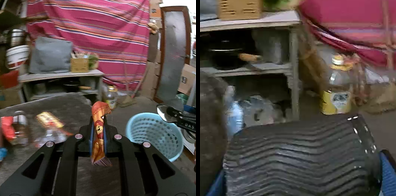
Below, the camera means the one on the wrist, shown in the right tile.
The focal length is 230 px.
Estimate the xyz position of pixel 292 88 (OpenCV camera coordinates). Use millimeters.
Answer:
(-19, -36, 892)

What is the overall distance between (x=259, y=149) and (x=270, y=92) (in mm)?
1001

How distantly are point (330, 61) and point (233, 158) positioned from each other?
3.941 feet

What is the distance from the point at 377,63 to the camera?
1.301 metres

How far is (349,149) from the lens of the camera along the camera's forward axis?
101mm

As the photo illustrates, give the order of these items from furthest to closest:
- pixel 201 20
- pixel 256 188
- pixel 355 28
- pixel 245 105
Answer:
pixel 355 28 → pixel 245 105 → pixel 201 20 → pixel 256 188

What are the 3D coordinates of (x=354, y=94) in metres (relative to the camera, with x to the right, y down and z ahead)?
(0.294, -0.019, 1.169)

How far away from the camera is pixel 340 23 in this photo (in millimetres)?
1192

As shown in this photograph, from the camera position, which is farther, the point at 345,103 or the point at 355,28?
the point at 355,28

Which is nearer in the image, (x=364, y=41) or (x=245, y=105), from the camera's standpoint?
(x=245, y=105)

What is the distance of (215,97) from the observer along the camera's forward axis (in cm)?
47.0

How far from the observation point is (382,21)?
119.1cm

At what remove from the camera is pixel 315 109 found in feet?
3.894

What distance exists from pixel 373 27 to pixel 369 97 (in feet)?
1.322

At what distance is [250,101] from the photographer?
102.5cm

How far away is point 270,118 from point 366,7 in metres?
0.783

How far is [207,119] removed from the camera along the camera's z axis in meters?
0.377

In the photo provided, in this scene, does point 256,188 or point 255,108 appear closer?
point 256,188

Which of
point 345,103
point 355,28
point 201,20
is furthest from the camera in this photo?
point 355,28

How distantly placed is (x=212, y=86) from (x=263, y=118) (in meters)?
0.563

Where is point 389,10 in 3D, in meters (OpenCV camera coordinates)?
(0.518, -0.493, 1.168)

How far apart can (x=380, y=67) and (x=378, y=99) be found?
0.682 ft

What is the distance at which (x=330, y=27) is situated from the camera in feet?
3.926
